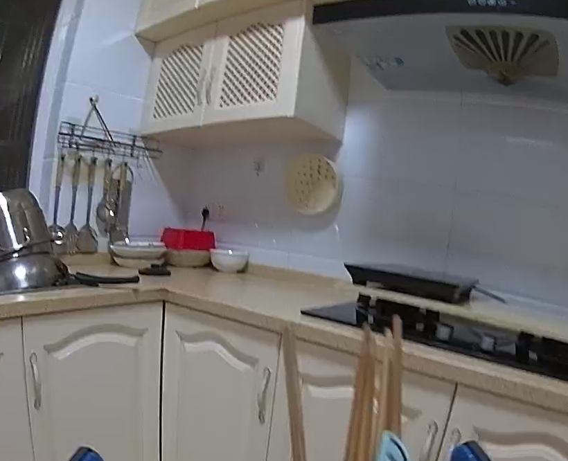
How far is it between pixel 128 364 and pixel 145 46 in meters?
1.315

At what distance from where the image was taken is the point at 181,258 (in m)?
1.639

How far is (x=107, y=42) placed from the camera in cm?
150.7

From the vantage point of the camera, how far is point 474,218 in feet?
4.058

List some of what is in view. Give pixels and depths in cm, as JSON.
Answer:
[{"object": "black stove", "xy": [472, 337], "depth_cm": 81.9}]

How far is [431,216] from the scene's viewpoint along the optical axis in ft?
4.307

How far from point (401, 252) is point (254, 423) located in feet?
2.398

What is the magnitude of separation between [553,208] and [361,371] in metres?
1.151

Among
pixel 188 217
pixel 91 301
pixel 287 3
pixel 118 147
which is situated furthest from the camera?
pixel 188 217

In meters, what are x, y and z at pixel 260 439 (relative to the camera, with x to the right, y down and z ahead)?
(-0.056, 0.501, 0.942)

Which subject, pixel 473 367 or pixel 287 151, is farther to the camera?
pixel 287 151

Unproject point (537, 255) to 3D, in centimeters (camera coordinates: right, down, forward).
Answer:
(75.2, 3.7, 111.4)

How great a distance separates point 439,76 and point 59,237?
139.4 centimetres

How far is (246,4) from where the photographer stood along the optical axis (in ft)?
4.392

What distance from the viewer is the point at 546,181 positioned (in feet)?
3.644

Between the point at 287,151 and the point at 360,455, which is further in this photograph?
the point at 287,151

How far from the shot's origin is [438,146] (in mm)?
1315

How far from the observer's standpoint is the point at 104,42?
58.98 inches
